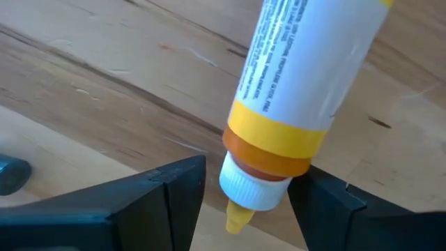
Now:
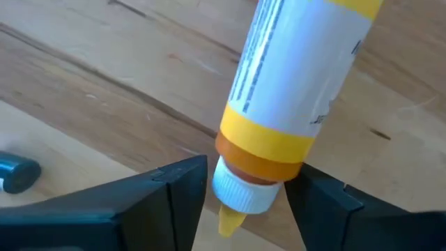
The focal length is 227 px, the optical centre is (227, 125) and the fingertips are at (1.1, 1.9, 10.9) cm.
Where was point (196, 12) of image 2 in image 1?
out of view
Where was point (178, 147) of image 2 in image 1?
[174, 142]
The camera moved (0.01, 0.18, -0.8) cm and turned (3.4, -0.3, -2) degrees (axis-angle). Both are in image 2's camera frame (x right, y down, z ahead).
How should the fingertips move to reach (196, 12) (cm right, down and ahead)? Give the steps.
Match in image 1: out of view, so can't triangulate
Depth by eye ≈ 9.2 cm
Right of the camera = (x − centre x) × depth / focal length = (196 − 227) × 9.2 / 227 = -1.3 cm
Down from the camera = (y − centre y) × depth / focal length = (12 − 125) × 9.2 / 227 = -4.6 cm
Offset = (right, down, depth) − fingertips = (-1.3, -4.6, 9.2) − (1.1, 1.9, 10.9) = (-2.4, -6.5, -1.7) cm
Between the fingers? no
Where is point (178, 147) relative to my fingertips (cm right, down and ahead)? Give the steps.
Match in image 1: (174, 142)
Lens distortion: small
Corrected for the turn = (174, 142) rotated by (-3.4, 0.3, 2) degrees = (174, 154)
Shift in y = 154 − 147 = 7 px, too small to triangulate
Depth by eye ≈ 11.2 cm
Right of the camera = (x − centre x) × depth / focal length = (178 − 227) × 11.2 / 227 = -2.4 cm
Down from the camera = (y − centre y) × depth / focal length = (147 − 125) × 11.2 / 227 = 1.1 cm
Offset = (right, down, depth) − fingertips = (-2.4, 1.1, 11.2) − (1.1, 1.9, 10.9) = (-3.5, -0.8, 0.3) cm
Between the fingers? maybe
